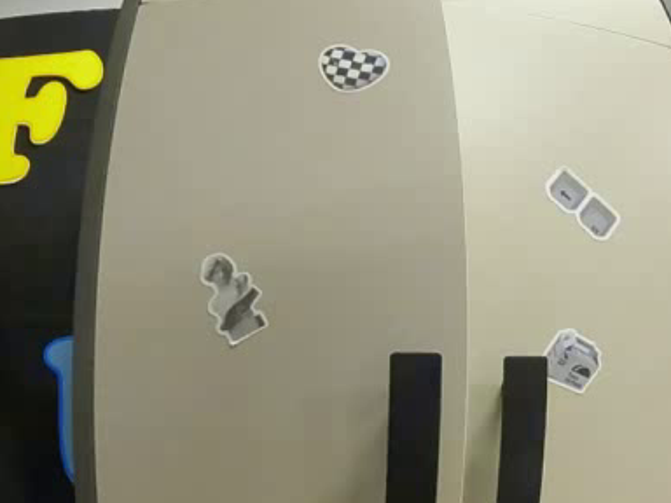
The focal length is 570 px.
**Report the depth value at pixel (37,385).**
Looks like 77.7 cm.

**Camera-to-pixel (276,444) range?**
Somewhere near 30.6 cm.

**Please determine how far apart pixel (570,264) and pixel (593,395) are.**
10.1 cm or so.

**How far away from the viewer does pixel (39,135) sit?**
Looks like 86.8 cm.

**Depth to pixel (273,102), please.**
Approximately 36.2 cm.

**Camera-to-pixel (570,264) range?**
I'd say 35.9 cm.

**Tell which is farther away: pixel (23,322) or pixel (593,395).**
Pixel (23,322) is further away.

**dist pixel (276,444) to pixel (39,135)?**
Just about 82.8 cm.

